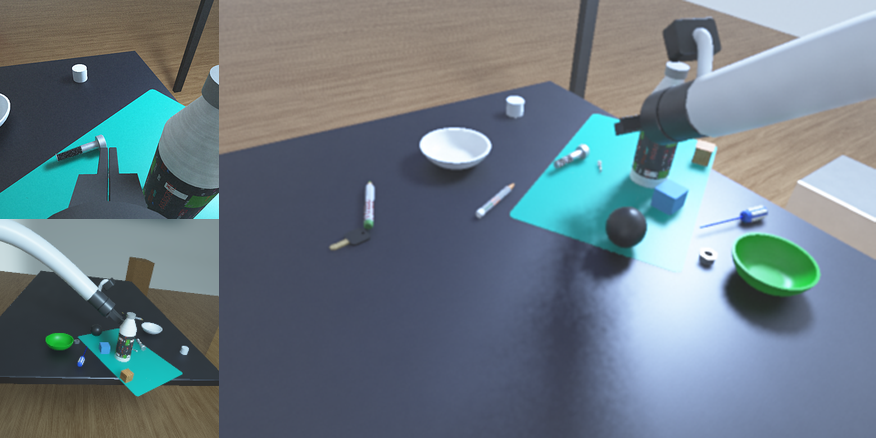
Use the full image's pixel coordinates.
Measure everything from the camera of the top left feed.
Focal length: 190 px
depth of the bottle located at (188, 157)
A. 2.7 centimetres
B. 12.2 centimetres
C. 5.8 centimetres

B

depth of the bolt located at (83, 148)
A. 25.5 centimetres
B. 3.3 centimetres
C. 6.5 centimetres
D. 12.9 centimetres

A

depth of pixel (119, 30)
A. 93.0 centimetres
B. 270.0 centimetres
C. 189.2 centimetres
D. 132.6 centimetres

B

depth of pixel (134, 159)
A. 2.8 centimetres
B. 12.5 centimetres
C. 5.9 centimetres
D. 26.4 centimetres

D

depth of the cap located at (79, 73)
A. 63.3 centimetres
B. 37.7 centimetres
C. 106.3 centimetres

B

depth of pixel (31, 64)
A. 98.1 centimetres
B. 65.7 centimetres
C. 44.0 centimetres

C

